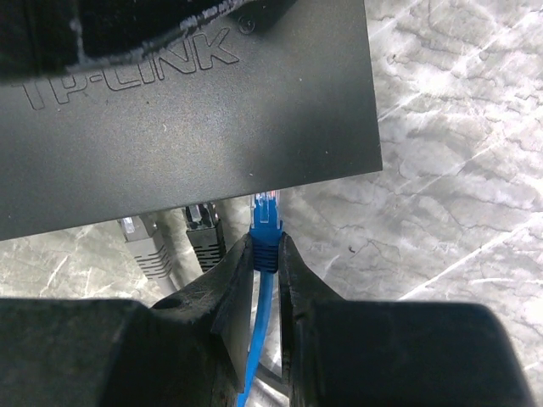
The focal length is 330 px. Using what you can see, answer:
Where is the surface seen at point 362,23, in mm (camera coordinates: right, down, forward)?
(25, -54, 99)

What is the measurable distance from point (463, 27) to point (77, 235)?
187 mm

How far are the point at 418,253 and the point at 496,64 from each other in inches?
3.23

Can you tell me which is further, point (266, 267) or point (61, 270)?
point (61, 270)

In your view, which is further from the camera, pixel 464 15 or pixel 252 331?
pixel 252 331

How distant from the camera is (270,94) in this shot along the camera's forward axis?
0.352ft

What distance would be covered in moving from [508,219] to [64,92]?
0.593ft

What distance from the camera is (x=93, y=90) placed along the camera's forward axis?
0.359 ft

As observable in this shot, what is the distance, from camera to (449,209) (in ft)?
0.47

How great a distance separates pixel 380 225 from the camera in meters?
0.15

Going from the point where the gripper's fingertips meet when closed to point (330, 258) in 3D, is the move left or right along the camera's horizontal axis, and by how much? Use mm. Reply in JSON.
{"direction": "right", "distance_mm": 30}

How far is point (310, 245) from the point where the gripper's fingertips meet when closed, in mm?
21

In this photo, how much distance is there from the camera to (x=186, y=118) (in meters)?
0.11

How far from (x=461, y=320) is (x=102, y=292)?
0.586 feet

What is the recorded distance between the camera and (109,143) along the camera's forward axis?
4.54 inches

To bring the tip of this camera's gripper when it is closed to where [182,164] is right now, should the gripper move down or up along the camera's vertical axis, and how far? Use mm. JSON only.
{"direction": "up", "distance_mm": 31}

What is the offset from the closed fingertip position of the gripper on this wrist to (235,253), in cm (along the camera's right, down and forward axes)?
(-1.0, 0.0, -2.9)

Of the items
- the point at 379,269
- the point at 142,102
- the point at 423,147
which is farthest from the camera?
the point at 379,269

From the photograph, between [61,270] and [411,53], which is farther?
[61,270]

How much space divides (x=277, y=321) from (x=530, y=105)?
0.15 m

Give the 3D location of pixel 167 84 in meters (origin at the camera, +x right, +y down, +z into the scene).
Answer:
(-0.036, -0.038, 0.108)

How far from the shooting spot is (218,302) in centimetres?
7.6

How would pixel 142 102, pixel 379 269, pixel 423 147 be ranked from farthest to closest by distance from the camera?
pixel 379 269, pixel 423 147, pixel 142 102

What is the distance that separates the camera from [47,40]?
0.131 feet

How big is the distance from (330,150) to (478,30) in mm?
72

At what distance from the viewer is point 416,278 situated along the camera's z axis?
0.515ft

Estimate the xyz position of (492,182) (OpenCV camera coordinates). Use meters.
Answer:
(0.090, -0.008, 0.139)
